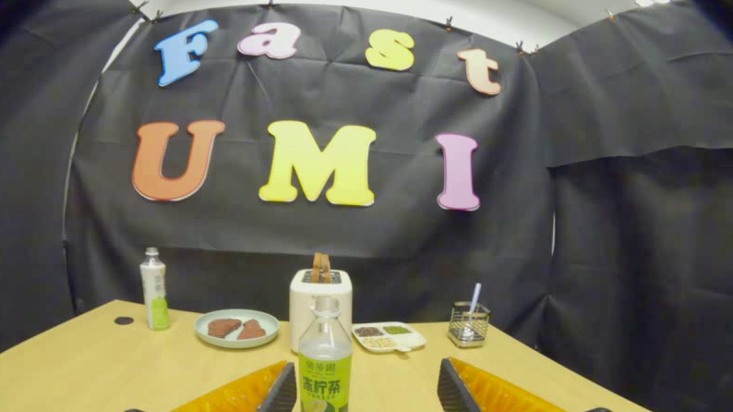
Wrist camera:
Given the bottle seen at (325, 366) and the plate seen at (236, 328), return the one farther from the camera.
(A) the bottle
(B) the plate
B
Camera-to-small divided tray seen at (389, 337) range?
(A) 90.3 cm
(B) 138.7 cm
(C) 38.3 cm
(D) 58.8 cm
D
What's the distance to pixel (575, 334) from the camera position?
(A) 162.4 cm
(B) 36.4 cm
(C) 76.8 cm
C
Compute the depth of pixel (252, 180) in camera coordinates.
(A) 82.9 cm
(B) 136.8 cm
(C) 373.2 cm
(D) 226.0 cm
A
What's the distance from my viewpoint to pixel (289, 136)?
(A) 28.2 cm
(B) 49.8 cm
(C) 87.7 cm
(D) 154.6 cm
C
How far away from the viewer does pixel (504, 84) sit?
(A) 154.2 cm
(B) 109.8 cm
B
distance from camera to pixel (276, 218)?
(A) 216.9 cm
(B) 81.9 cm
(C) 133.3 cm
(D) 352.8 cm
B
